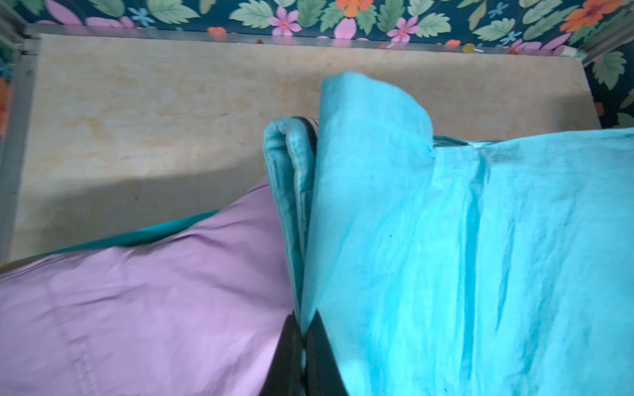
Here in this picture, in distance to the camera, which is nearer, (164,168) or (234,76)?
(164,168)

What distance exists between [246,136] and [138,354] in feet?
1.01

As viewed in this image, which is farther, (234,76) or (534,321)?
(234,76)

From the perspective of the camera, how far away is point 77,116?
358mm

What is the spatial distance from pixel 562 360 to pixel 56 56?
0.73 meters

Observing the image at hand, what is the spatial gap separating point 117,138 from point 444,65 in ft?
2.11

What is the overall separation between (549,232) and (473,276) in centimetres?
7.1

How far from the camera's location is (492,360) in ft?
0.55

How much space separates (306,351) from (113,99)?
485 millimetres

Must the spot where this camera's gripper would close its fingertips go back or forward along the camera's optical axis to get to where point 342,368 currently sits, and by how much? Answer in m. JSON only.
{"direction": "forward", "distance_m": 0.023}

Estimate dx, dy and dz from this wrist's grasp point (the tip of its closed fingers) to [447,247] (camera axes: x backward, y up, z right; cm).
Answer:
(-6.8, 1.7, 10.2)

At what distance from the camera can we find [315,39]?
0.45 metres

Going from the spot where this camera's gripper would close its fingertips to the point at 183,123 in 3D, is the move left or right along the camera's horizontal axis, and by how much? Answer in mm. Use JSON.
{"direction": "left", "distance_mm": 213}

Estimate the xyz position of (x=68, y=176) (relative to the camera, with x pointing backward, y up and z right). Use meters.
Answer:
(-0.339, 0.033, -0.367)

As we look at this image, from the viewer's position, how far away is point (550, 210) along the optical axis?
0.567 ft

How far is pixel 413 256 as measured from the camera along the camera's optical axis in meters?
0.15

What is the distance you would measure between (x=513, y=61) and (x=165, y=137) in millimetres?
754

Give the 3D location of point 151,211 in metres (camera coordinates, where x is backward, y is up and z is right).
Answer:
(-0.346, -0.019, -0.244)

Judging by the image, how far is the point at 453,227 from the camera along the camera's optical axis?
0.541 ft

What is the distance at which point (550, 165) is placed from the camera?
176 mm

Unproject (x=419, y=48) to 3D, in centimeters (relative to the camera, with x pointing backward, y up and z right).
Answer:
(-47.9, 30.4, 24.1)

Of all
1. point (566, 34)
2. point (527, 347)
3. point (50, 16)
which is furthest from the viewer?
point (566, 34)

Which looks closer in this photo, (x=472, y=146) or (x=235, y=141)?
(x=472, y=146)

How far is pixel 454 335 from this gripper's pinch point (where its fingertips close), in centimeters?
13.3

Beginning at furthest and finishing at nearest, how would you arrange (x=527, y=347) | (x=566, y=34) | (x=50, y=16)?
(x=566, y=34) > (x=50, y=16) > (x=527, y=347)

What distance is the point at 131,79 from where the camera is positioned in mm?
381

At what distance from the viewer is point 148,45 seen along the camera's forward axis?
1.298 feet
